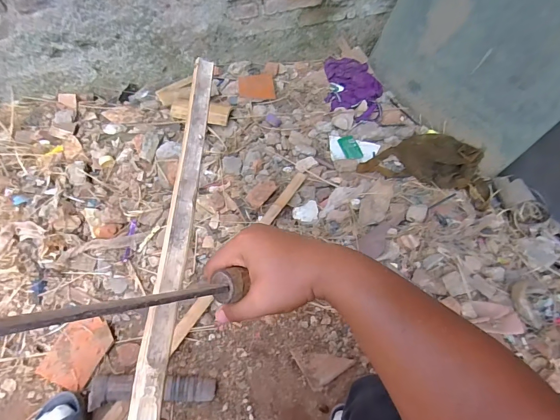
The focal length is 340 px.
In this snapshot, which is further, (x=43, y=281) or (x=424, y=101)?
(x=424, y=101)

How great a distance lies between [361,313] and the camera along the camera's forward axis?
278 mm

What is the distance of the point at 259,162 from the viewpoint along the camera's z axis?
1.03m

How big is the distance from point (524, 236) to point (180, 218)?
2.961 feet

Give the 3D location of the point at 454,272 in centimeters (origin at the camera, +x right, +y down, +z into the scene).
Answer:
(42.6, 15.1, 81.3)

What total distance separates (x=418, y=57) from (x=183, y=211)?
1133mm

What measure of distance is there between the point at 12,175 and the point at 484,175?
1.38m

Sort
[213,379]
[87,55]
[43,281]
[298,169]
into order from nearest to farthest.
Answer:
[213,379], [43,281], [298,169], [87,55]

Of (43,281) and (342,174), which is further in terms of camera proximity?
(342,174)

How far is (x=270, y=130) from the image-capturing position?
3.678ft

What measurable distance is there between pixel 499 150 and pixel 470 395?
935mm

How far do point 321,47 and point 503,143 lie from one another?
76.4cm

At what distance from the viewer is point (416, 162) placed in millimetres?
1029

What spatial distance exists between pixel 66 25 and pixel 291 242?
118.7 centimetres

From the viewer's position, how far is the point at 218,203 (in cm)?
96.1

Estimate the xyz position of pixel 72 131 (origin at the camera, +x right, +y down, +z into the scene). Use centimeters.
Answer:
(-66.5, -25.1, 110.9)

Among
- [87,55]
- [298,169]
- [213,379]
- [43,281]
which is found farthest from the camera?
[87,55]

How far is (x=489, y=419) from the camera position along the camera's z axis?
0.22m

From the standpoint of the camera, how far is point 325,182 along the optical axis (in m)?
1.02

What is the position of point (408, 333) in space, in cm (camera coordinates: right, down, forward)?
(9.9, 9.5, 25.8)

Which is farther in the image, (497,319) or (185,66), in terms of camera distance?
(185,66)

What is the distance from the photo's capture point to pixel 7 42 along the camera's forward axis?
3.526 ft

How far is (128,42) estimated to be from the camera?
115.3 cm
